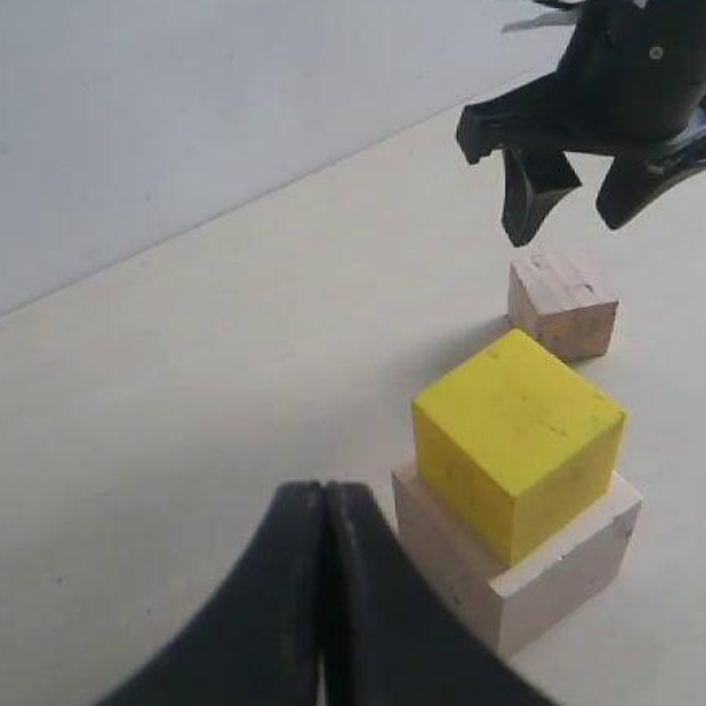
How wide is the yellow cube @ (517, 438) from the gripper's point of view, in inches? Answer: 3.1 inches.
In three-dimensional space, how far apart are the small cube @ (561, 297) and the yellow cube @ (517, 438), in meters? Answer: 0.187 meters.
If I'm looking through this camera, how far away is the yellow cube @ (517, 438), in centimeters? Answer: 30.9 centimeters.
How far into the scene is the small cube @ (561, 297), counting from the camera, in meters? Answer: 0.473 meters.
